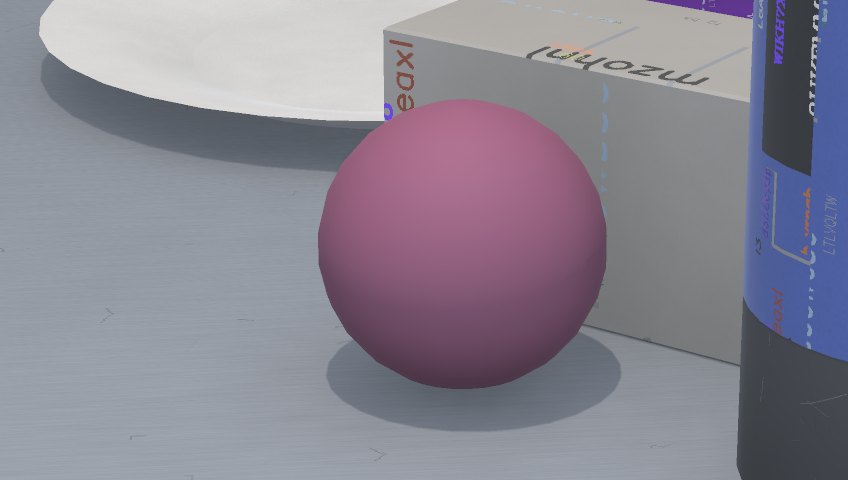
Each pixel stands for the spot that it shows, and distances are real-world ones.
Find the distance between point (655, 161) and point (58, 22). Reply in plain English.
Point (655, 161) and point (58, 22) are 29.0 cm apart.

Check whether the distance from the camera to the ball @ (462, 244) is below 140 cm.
Yes.

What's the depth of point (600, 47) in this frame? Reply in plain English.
From where the picture was taken, point (600, 47) is about 64.5 cm away.

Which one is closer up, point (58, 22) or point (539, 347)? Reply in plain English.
Looking at point (58, 22) and point (539, 347), the camera sits closer to point (539, 347).

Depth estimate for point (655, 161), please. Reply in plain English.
The camera is separated from point (655, 161) by 62.6 cm.

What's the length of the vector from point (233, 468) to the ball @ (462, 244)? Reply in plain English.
The 3D distance between point (233, 468) and the ball @ (462, 244) comes to 7.0 cm.

